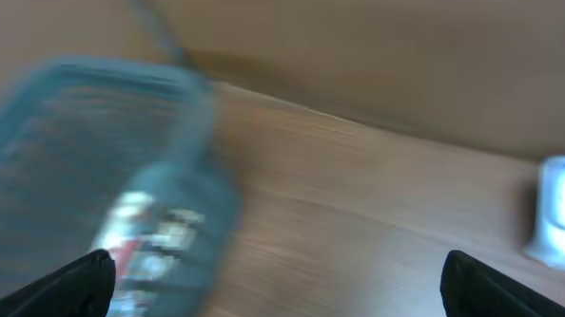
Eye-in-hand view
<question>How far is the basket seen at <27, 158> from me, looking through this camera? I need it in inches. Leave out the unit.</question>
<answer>16.0</answer>
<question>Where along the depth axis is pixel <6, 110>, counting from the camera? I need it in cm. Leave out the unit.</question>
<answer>37.5</answer>
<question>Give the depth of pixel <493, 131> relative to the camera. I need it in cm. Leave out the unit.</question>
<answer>47.5</answer>
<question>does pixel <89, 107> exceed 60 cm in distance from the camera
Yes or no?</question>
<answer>no</answer>
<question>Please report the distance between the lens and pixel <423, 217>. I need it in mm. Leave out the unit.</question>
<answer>485</answer>
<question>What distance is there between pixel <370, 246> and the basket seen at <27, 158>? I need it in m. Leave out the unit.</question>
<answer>0.507</answer>
